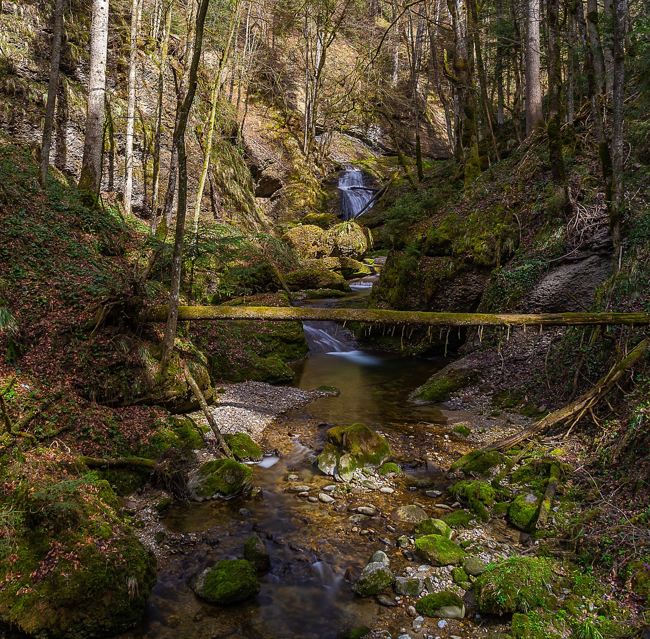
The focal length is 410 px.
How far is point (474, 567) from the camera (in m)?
4.391
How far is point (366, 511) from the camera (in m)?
5.648
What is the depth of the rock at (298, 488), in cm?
630.9
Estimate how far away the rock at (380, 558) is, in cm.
468.8
